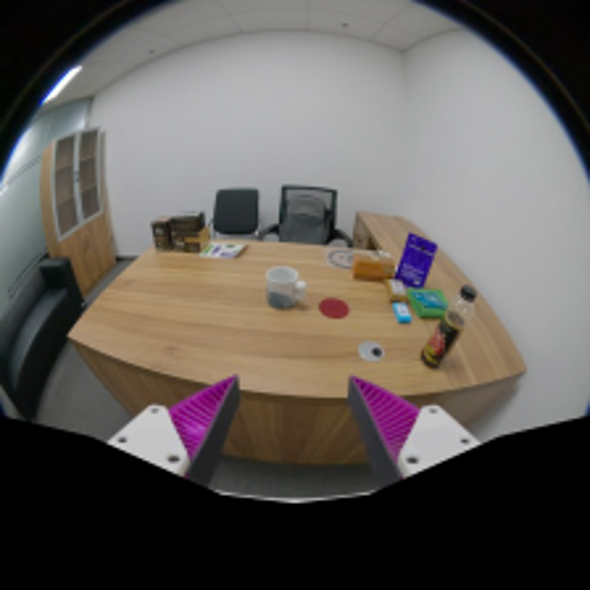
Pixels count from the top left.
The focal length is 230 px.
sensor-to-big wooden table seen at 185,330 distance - 56.1 cm.
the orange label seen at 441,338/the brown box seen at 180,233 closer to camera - The orange label.
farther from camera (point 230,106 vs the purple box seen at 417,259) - Point 230,106.
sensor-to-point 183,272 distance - 79.3 cm.
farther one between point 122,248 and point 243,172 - Point 122,248.
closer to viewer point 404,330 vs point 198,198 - Point 404,330.
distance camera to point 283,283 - 61.1 cm.
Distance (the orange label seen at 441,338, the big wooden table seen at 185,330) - 64.5 cm.
